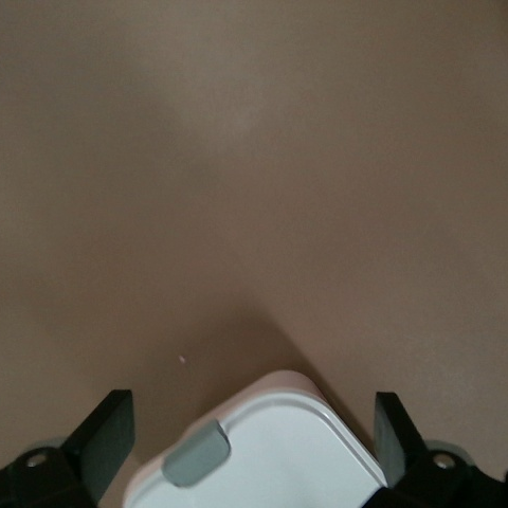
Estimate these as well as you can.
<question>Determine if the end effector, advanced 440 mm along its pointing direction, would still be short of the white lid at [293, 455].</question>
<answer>no</answer>
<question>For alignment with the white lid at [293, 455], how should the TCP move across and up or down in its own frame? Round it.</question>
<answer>right 2 cm / down 13 cm</answer>
